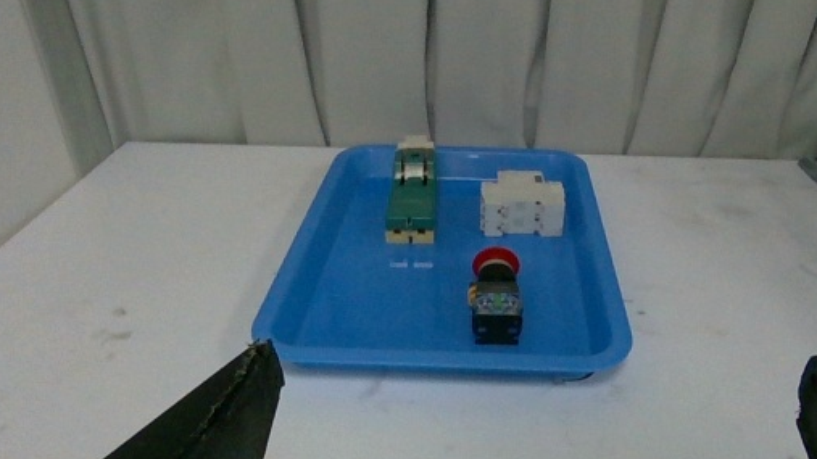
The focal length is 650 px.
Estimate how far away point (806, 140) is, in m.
0.738
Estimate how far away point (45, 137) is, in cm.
64.5
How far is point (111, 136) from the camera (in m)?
0.758
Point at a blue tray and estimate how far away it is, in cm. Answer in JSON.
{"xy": [355, 301], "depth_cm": 51.8}
